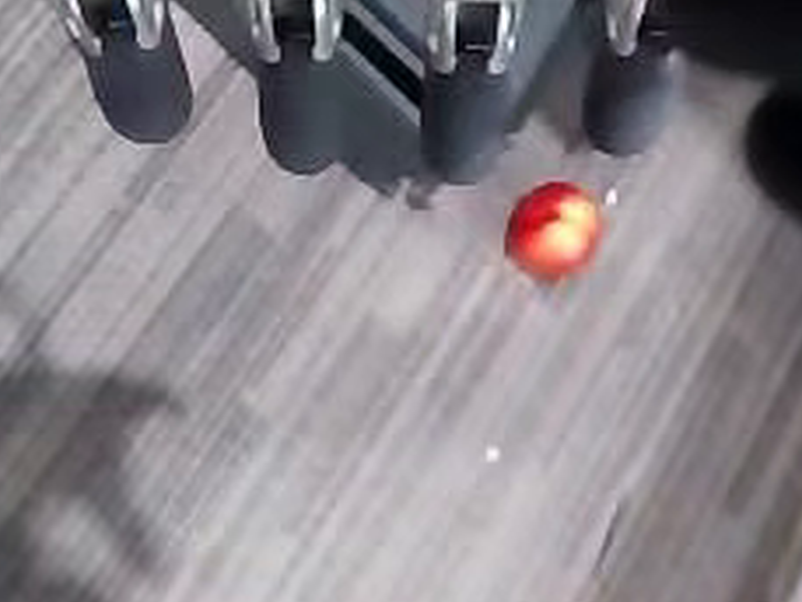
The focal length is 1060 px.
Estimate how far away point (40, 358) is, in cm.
59.2
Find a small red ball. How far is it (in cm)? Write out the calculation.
Position in the image: (551, 239)
Opposite edges: (519, 266), (588, 197)
Size in pixels = sqrt((588 - 519)**2 + (266 - 197)**2) = 98 px
Real size ~ 6.2 cm
Distance from the camera = focal length * real size / size in pixels = 1060 * 6.2 / 98 = 67.1 cm
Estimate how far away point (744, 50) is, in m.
0.067
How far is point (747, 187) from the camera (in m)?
0.817
